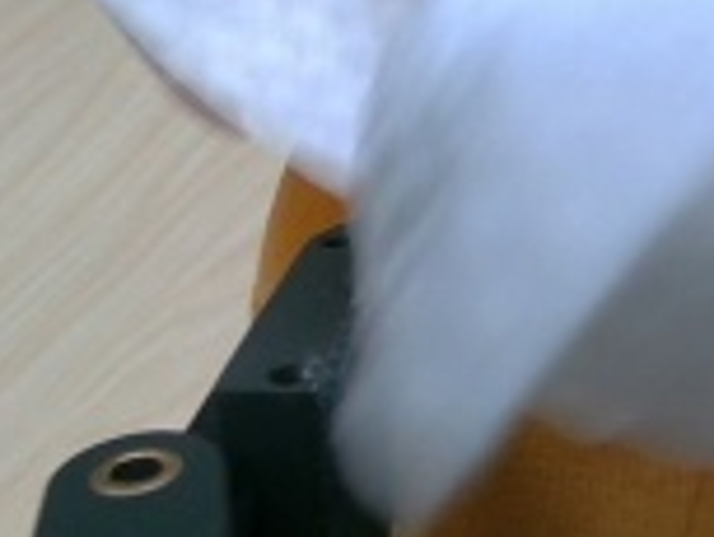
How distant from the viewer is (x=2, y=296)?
29.1 cm

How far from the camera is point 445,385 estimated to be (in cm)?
7.0

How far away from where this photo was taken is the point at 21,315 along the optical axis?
0.284 metres

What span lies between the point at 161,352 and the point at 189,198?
61mm

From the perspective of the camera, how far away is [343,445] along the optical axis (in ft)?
0.248

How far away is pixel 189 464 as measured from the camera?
70mm

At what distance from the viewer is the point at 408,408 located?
0.236ft

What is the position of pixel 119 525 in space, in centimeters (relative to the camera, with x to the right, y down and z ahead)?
(-1.4, 1.5, 6.5)

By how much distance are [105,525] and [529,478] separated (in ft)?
0.136

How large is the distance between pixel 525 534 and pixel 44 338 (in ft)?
0.657

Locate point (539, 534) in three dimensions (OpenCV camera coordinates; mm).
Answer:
(18, 26, 98)

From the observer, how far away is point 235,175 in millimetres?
309

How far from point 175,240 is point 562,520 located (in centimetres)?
20.8

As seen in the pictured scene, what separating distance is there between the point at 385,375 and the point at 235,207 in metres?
0.228

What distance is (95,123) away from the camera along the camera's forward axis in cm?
34.8

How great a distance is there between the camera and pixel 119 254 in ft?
0.962

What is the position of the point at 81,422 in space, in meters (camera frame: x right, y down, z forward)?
(-0.061, 0.035, 0.249)
